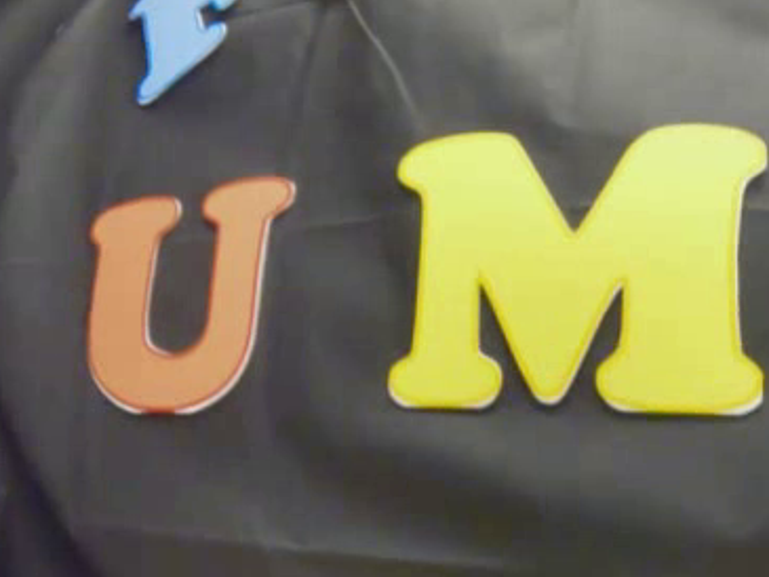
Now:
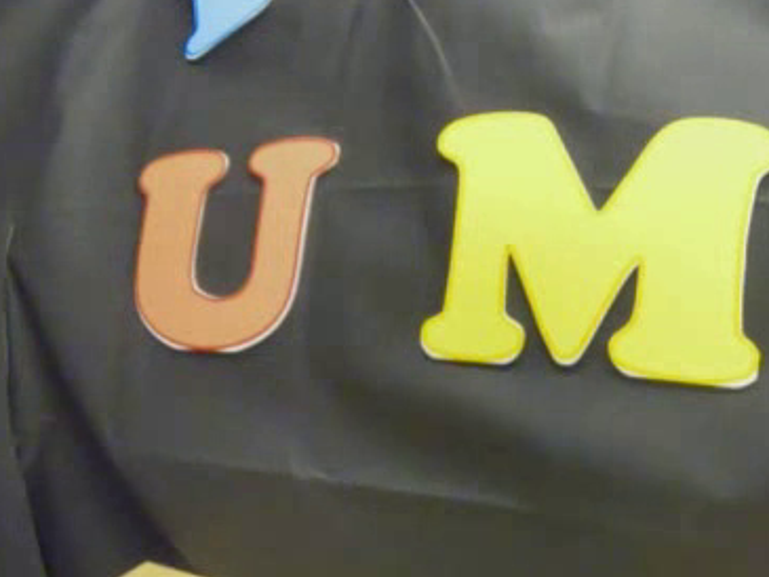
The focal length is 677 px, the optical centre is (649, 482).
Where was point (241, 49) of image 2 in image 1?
[193, 90]
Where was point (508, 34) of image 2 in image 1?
[469, 56]
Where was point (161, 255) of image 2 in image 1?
[113, 312]
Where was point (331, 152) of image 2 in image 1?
[287, 191]
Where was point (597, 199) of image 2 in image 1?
[572, 218]
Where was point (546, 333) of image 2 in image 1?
[526, 369]
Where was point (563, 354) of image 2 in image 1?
[546, 391]
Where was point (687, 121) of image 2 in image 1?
[663, 129]
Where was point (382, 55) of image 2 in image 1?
[338, 87]
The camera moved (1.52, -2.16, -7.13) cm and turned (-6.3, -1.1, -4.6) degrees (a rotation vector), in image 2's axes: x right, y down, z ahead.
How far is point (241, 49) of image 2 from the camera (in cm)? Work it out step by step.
Same point in image 1: (193, 90)
Lens distortion: too large to triangulate
Depth by eye ≈ 55.1 cm
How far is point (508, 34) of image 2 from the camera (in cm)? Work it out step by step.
Same point in image 1: (469, 56)
Lens distortion: too large to triangulate
Depth by eye ≈ 57.9 cm
